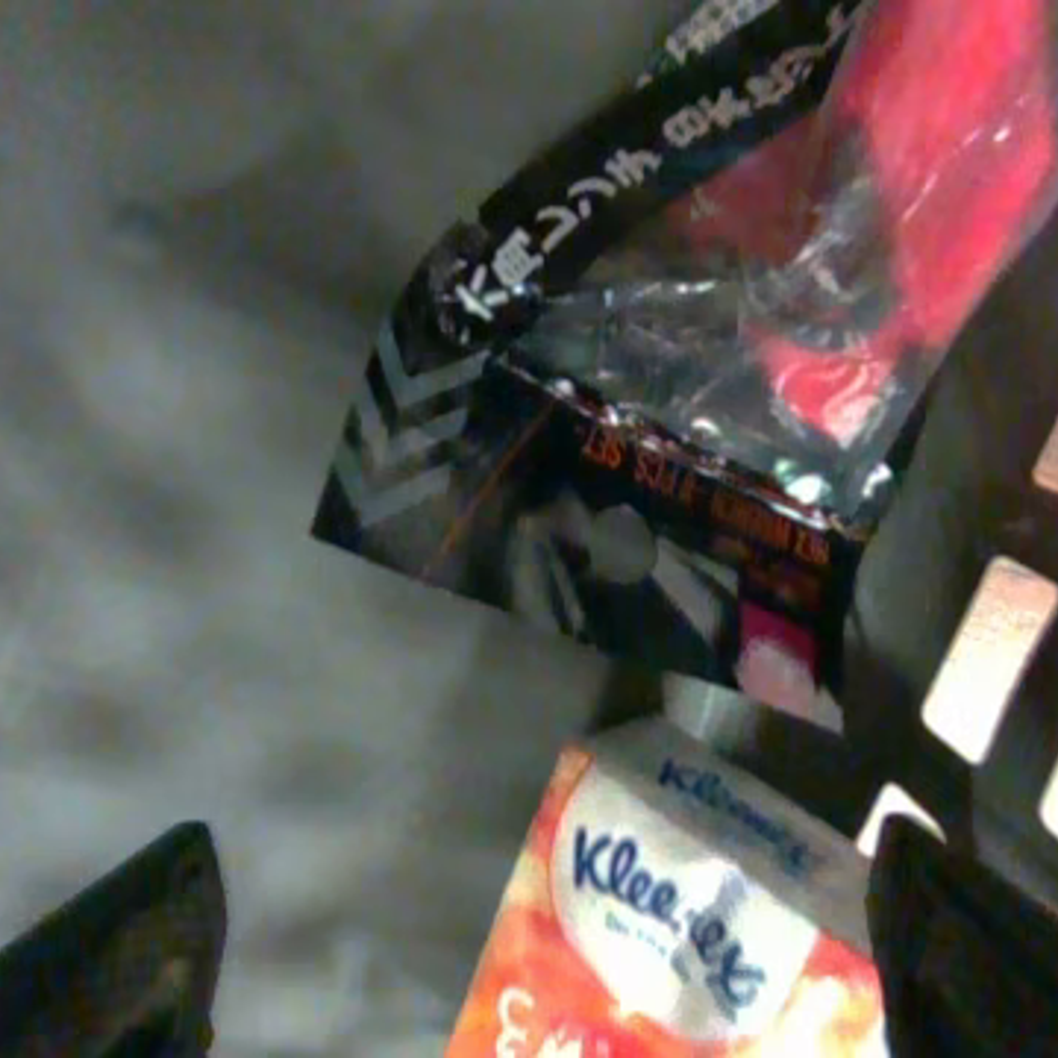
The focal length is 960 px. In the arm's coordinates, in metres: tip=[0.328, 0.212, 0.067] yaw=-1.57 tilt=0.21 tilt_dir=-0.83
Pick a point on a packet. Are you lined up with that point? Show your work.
Packet: at (677, 944)
Where the gripper would land: (495, 660)
Offset right in the image: about 0.018 m
Offset up in the image: about -0.023 m
Image right, in the arm's axes = (cos(yaw), sin(yaw)) = (cos(-1.57), sin(-1.57)) = (0.001, -1.000)
Image up, in the arm's axes = (-sin(yaw), cos(yaw)) = (1.000, 0.001)
Move = offset right * image right + offset up * image up = 0.018 * (0.001, -1.000) + (-0.023) * (1.000, 0.001) = (-0.023, -0.018) m
New position = tip + move = (0.328, 0.212) + (-0.023, -0.018) = (0.305, 0.194) m
Length of the move = sqrt((-0.023)^2 + (-0.018)^2) = 0.029 m
Lined up (within 0.02 m)? 0.029 >= 0.02, so no
